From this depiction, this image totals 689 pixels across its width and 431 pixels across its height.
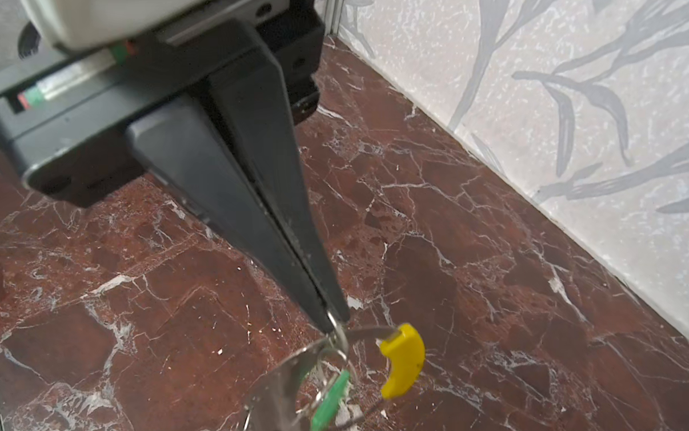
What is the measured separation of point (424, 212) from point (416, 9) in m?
0.404

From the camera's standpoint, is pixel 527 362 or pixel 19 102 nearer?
pixel 19 102

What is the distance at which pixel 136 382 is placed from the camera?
354 millimetres

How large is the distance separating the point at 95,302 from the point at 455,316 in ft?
1.334

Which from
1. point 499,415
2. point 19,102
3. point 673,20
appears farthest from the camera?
point 673,20

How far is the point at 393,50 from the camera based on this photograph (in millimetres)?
826

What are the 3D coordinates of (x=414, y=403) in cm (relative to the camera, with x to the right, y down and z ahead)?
(7.2, 18.3, 39.7)

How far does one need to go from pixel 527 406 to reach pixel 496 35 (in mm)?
527

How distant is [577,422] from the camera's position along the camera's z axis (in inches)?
16.56

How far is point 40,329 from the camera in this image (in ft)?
1.198

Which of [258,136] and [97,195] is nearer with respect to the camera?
[258,136]

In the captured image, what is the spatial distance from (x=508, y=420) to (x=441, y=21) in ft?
2.033

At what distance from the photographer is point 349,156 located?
0.629 metres

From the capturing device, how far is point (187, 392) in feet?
1.173

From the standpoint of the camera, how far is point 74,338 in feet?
1.203

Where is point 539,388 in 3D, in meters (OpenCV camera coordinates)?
(0.219, 0.183, 0.438)

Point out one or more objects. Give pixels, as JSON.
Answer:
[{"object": "keyring", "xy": [281, 380]}, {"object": "key", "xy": [329, 404]}]

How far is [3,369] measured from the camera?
0.337 meters
